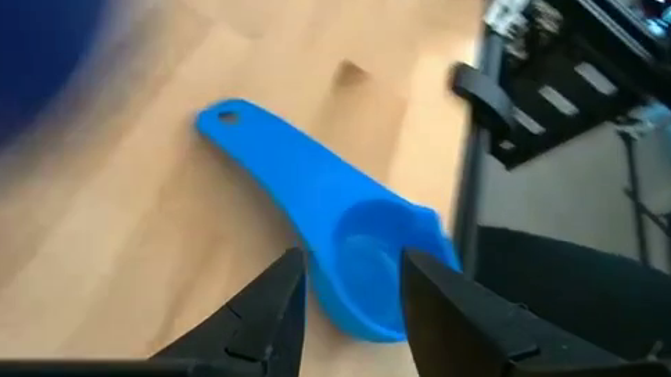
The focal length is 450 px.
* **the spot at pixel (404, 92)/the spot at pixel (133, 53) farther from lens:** the spot at pixel (404, 92)
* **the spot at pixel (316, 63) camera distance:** 25.0 cm
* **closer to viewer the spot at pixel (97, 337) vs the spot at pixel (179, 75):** the spot at pixel (97, 337)
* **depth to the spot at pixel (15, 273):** 13.5 cm
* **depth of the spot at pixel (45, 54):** 16.9 cm
